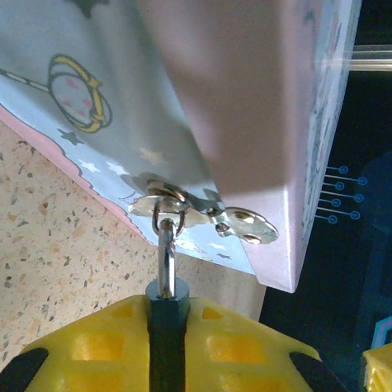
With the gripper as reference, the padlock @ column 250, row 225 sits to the right.
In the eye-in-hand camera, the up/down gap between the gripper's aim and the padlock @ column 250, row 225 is three centimetres up.
